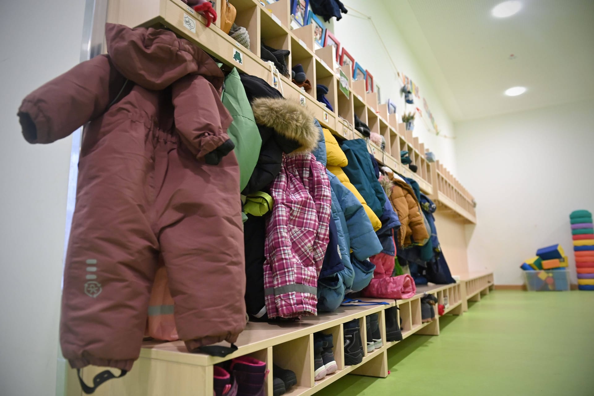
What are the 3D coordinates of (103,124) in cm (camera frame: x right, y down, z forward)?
(-52, -20, 104)

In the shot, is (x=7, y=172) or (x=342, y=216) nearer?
(x=7, y=172)

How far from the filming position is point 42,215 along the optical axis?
133 cm

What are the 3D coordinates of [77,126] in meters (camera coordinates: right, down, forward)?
(-0.57, -0.19, 0.99)

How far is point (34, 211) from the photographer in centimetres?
135

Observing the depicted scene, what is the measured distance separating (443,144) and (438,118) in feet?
1.91

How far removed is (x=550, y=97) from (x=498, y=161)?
1.60 meters

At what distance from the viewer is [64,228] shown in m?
1.28

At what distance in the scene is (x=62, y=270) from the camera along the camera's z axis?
1258mm

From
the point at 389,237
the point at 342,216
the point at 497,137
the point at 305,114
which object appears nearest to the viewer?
the point at 305,114

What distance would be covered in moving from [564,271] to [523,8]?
15.7 feet

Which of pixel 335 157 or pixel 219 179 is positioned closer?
pixel 219 179

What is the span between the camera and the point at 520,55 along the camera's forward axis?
6297mm

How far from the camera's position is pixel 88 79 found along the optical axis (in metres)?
1.01

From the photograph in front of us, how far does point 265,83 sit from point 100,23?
64 cm

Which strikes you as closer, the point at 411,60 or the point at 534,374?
the point at 534,374

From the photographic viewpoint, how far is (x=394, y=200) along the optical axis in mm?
3098

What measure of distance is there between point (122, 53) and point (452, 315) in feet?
14.1

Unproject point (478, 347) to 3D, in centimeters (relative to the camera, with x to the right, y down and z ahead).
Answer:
(126, 104, 266)

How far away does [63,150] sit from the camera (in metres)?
1.34

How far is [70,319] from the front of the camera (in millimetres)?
867

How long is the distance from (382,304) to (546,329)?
2052 millimetres

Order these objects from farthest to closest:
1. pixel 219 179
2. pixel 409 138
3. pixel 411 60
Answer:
pixel 411 60
pixel 409 138
pixel 219 179
